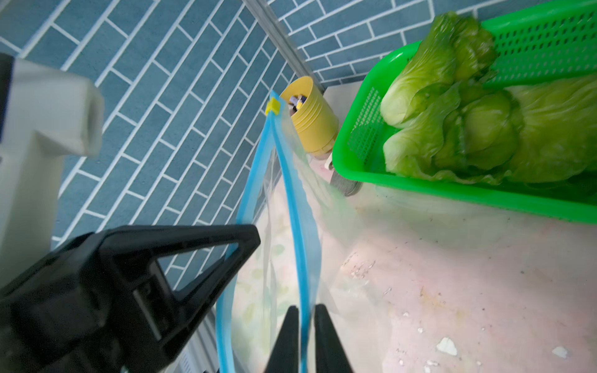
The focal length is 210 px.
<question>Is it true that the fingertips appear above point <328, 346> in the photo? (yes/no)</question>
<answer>yes</answer>
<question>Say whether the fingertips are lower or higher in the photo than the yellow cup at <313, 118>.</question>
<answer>lower</answer>
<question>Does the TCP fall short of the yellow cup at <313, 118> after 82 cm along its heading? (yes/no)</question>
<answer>no</answer>
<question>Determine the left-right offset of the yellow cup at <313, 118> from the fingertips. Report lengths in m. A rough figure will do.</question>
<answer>right: 0.02</answer>
